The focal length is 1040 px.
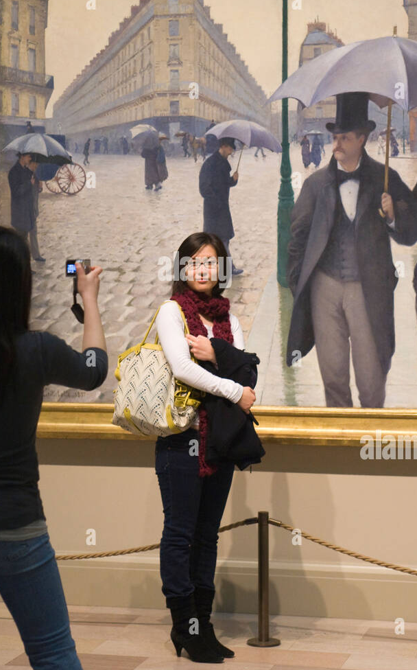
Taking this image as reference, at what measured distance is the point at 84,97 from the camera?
6.46 meters

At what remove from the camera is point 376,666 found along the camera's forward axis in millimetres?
5337

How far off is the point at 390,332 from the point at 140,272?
1567 mm

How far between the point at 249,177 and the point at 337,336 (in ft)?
3.58

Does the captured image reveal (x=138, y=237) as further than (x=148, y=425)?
Yes

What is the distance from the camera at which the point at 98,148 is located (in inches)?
254

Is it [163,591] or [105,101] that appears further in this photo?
[105,101]

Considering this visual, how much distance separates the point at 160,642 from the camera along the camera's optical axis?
227 inches

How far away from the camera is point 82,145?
6.48 metres

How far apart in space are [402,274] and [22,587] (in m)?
3.65

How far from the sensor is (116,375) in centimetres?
546

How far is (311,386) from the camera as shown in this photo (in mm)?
6248

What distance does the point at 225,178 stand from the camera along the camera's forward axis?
6.31 metres

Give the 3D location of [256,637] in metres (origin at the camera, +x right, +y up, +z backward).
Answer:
(0.27, -1.66, -5.81)

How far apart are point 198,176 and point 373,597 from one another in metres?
2.72

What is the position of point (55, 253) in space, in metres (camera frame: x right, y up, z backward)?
(-0.97, 0.51, -6.56)

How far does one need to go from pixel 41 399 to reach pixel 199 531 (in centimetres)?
245

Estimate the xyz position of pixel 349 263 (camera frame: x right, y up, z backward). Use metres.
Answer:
(0.84, 0.43, -6.19)

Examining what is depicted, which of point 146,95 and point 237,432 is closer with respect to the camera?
point 237,432

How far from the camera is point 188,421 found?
5.21 meters

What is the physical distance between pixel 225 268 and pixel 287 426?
101cm
